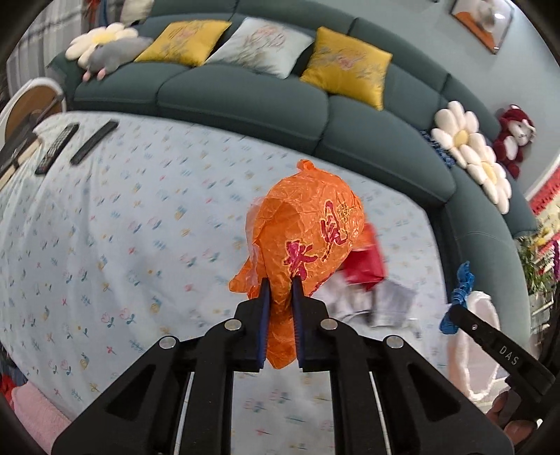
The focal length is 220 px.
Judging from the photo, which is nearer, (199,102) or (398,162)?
(199,102)

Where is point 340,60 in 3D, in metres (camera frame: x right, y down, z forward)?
(0.300, -0.833, 0.811)

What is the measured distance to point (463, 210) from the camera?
27.68 inches

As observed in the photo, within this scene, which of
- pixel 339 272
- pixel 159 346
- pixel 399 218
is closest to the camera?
pixel 159 346

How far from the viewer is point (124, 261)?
0.225 m

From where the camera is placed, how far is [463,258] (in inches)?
24.18

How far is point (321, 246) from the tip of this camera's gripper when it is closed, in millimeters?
34

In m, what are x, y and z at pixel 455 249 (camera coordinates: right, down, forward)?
(0.725, 0.093, 0.671)

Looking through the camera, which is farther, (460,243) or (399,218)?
(460,243)

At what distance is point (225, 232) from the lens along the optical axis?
293 mm

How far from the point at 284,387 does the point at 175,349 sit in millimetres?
198

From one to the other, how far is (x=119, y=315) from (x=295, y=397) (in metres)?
0.228

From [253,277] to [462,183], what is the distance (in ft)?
3.885

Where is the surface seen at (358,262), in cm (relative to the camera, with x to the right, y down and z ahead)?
(9.7, 4.4, 25.5)

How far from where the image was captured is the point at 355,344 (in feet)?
0.208

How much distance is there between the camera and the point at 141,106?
26.75 inches

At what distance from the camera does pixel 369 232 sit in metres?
0.277

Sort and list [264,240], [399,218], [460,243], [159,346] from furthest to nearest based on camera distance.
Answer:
[460,243] > [399,218] > [264,240] > [159,346]

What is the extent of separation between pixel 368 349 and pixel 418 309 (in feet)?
1.049

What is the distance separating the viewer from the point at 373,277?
243 mm

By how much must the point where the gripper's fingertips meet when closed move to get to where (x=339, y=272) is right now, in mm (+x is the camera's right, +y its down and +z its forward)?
(74, 21, 128)

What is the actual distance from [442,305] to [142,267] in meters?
0.506

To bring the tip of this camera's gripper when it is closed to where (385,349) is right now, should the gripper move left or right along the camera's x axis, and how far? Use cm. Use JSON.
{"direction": "right", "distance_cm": 3.8}

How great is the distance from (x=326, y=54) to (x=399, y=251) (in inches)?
40.70

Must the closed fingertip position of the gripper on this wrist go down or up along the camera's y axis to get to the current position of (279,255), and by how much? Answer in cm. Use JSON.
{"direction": "up", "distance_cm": 2.0}

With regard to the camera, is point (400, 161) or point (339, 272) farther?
point (400, 161)

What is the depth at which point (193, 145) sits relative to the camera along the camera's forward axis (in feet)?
1.233
